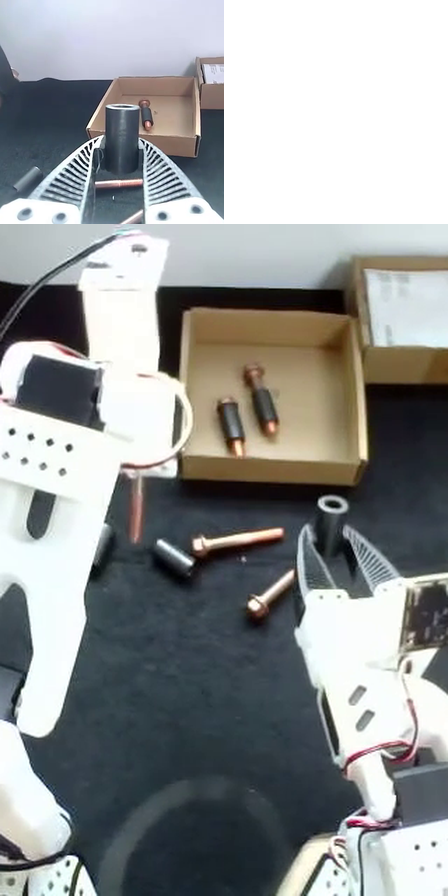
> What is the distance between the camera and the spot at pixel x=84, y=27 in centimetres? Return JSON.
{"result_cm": 46.1}
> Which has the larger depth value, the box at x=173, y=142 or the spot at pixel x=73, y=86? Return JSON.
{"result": "spot at pixel x=73, y=86"}
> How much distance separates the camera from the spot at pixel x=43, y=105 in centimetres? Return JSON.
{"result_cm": 49.7}
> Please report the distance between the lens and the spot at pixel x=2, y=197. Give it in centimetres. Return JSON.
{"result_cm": 30.8}
